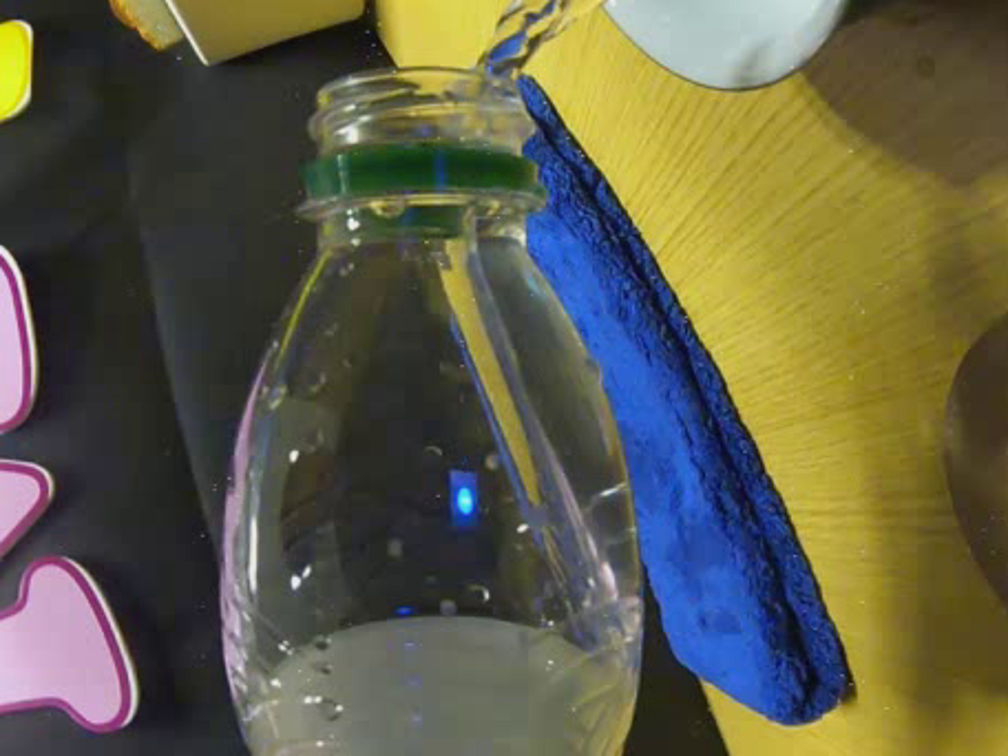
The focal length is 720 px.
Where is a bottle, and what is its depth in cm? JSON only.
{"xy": [429, 527], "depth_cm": 8.1}
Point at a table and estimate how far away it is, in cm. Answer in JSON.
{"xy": [995, 149], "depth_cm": 8.8}
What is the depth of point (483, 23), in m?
0.316
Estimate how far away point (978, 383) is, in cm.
12.4
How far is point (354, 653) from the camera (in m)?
0.083
